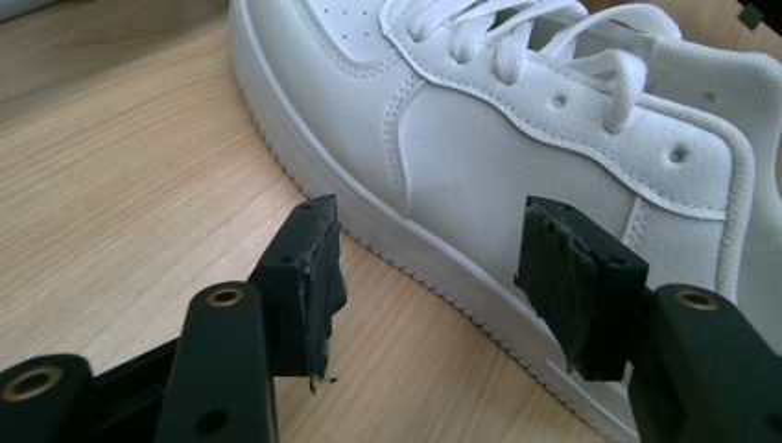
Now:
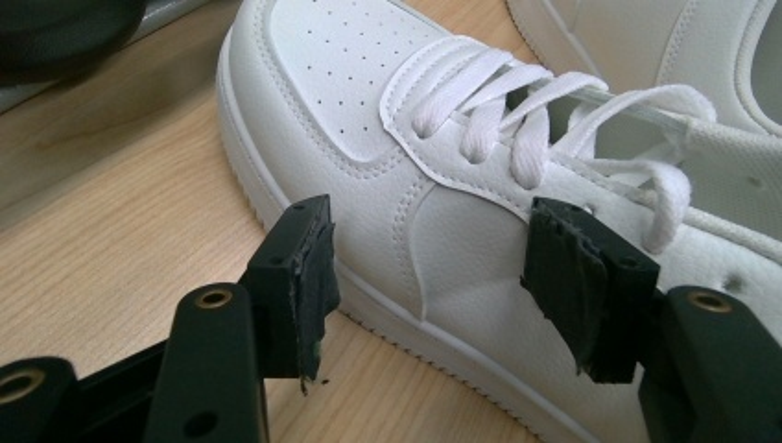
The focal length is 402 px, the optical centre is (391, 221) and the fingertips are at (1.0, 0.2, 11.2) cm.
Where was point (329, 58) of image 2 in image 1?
out of view
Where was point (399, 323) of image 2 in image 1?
[385, 224]
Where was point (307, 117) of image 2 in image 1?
[313, 22]
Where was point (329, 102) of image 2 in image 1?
[334, 11]
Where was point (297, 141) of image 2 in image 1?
[303, 43]
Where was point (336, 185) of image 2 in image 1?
[336, 84]
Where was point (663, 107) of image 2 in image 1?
[634, 28]
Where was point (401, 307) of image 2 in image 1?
[386, 204]
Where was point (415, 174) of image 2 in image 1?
[408, 74]
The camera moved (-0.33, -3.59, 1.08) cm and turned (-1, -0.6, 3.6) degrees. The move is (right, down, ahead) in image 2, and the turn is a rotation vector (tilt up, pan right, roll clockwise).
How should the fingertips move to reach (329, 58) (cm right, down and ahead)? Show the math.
In image 1: out of view, so can't triangulate
Depth by eye ≈ 13.3 cm
Right of the camera = (x - centre x) × depth / focal length = (329 - 391) × 13.3 / 402 = -2.1 cm
Down from the camera = (y - centre y) × depth / focal length = (58 - 221) × 13.3 / 402 = -5.4 cm
Offset = (right, down, depth) - fingertips = (-2.1, -5.4, 13.3) - (1.0, 0.2, 11.2) = (-3.1, -5.6, 2.1) cm
Between the fingers? no
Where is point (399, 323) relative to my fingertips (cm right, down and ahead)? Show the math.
In image 1: (385, 224)
Lens distortion: small
Corrected for the turn = (385, 224) rotated by (1, 0.6, -3.6) degrees = (389, 217)
Parallax in y = 217 - 323 = -106 px
Pixels from centre = 217 - 221 = -4 px
Depth = (focal length × move down - pixels from centre × move ahead) / parallax = (402 × (-3.59) - (-4) × 1.08) / (-106) = (-1443.18 - (-4.32)) / (-106) = -1438.86 / (-106) = 13.6 cm
Right of the camera = (x - centre x) × depth / focal length = (399 - 391) × 13.6 / 402 = 0.3 cm
Down from the camera = (y - centre y) × depth / focal length = (323 - 221) × 13.6 / 402 = 3.5 cm
Offset = (right, down, depth) - fingertips = (0.3, 3.5, 13.6) - (1.0, 0.2, 11.2) = (-0.7, 3.3, 2.4) cm
Between the fingers? no
